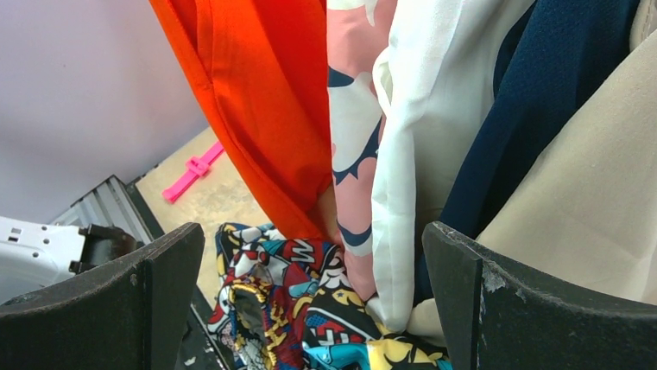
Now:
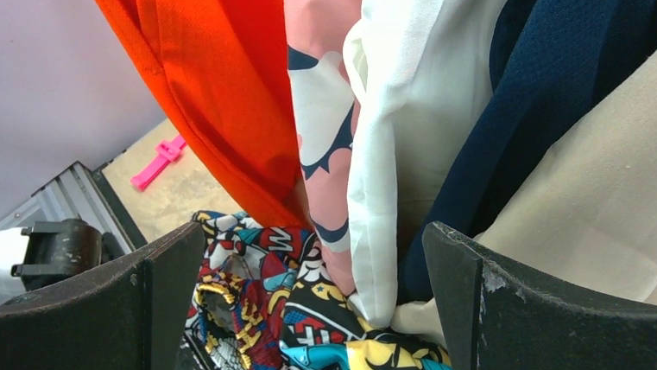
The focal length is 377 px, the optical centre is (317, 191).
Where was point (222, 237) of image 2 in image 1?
[247, 247]
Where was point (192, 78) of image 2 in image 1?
[234, 96]
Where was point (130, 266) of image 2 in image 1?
on the gripper
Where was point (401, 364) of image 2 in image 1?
[417, 360]
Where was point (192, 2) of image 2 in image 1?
[240, 31]
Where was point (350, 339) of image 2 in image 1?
[369, 340]
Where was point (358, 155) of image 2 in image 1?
[383, 160]
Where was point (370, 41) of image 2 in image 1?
[395, 64]
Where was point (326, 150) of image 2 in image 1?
[356, 159]
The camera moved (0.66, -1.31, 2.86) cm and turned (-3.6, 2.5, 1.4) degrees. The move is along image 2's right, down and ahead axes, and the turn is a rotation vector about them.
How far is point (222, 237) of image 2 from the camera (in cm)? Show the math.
Match in image 1: (247, 247)
Lens distortion: small
Corrected for the turn = (247, 247) rotated by (3.6, -2.5, -1.4) degrees = (232, 225)
Shift in y = 225 - 237 = -12 px
Pixels from centre = 225 - 191 = 34 px
Depth = (focal length * move down - pixels from centre * move ahead) / shift = (377 * (-1.31) - 34 * 2.86) / (-12) = (-493.87 - 97.24) / (-12) = -591.11 / (-12) = 49.3 cm
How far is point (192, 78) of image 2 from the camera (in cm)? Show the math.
Match in image 1: (234, 96)
Lens distortion: small
Corrected for the turn = (234, 96) rotated by (3.6, -2.5, -1.4) degrees = (212, 72)
Shift in x = 212 - 192 = 20 px
Pixels from centre = 212 - 317 = -105 px
Depth = (focal length * move right - pixels from centre * move ahead) / shift = (377 * 0.66 - (-105) * 2.86) / 20 = (248.82 - (-300.3)) / 20 = 549.12 / 20 = 27.5 cm
